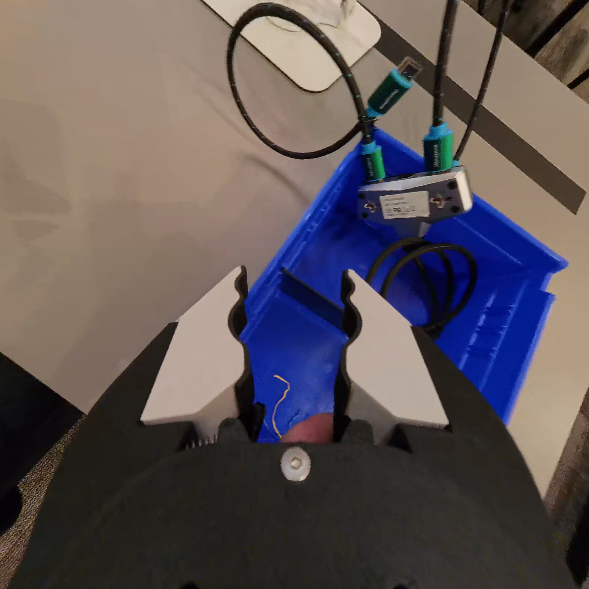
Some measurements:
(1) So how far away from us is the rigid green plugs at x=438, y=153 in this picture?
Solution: Roughly 18.7 cm.
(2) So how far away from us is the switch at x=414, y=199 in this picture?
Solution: Roughly 22.0 cm.
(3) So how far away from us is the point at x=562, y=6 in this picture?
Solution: Roughly 147.6 cm.
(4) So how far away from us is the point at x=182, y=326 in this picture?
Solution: Roughly 9.0 cm.
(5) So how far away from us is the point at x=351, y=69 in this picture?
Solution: Roughly 34.0 cm.
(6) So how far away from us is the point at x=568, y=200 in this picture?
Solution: Roughly 36.1 cm.
